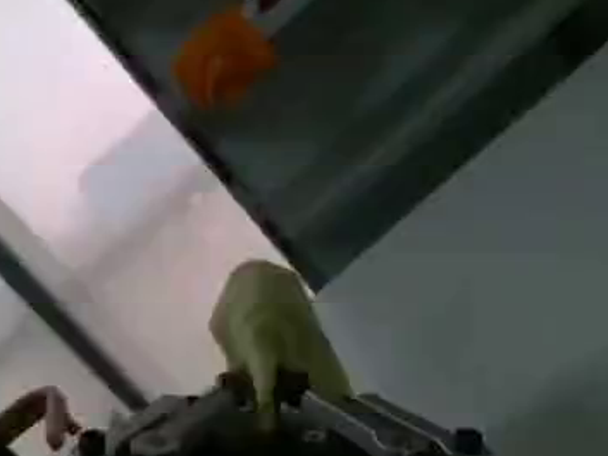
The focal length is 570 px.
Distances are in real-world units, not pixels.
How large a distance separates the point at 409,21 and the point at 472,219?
3.714ft

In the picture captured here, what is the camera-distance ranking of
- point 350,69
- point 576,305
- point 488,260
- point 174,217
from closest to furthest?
point 576,305, point 488,260, point 350,69, point 174,217

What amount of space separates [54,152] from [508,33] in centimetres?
123.1

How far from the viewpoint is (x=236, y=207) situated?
5.654ft

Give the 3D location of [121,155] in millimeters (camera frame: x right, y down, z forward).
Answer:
(-545, -216, 1645)

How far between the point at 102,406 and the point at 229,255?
67.4 centimetres

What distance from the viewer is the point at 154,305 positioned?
69.28 inches

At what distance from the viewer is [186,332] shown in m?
1.79

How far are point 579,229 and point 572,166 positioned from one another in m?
0.10

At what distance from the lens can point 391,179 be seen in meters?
1.58

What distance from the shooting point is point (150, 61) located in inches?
57.55

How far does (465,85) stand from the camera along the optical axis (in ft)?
3.94

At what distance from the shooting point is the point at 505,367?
1.206ft

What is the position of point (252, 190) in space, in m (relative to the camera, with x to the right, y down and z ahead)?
(-0.143, -0.102, 1.533)

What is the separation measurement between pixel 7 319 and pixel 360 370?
159.1 cm

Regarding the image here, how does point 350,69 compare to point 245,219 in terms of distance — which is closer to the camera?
point 350,69

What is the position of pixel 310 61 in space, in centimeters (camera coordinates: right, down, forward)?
(1.3, -43.5, 150.9)

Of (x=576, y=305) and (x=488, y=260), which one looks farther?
(x=488, y=260)

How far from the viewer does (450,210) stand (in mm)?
609

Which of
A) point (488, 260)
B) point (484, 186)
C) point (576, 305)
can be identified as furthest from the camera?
point (484, 186)

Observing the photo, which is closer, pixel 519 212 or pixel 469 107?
pixel 519 212

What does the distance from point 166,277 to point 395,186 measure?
74.3cm

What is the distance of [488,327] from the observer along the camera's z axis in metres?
0.41
